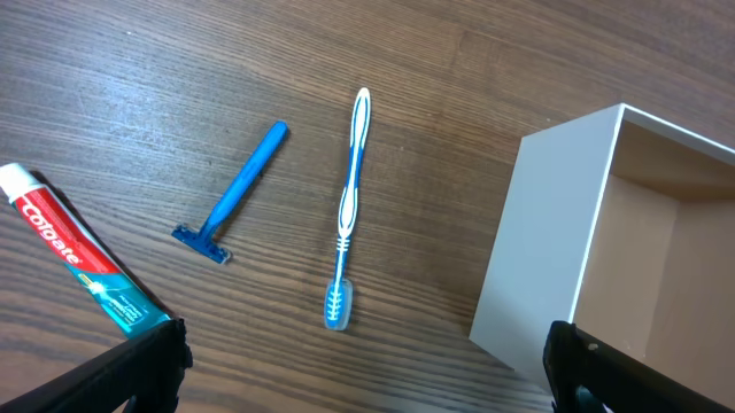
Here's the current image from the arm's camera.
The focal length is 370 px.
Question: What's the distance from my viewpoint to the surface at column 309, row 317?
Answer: 28.8 centimetres

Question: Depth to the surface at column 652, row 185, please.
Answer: 34.2 centimetres

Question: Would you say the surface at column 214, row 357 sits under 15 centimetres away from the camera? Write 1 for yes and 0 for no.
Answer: 0

